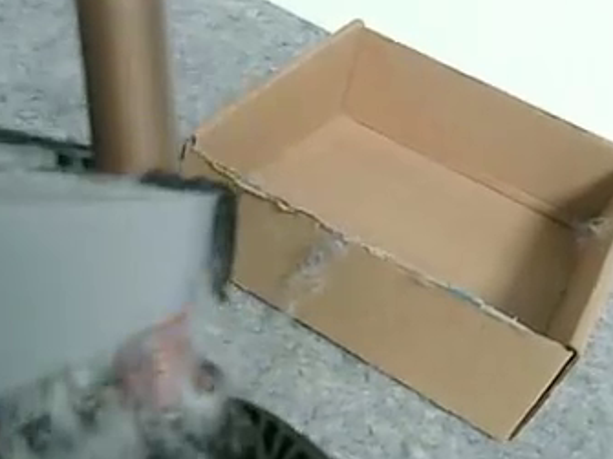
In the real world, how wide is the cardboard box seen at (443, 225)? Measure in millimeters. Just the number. 149
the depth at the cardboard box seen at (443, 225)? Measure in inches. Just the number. 14.6
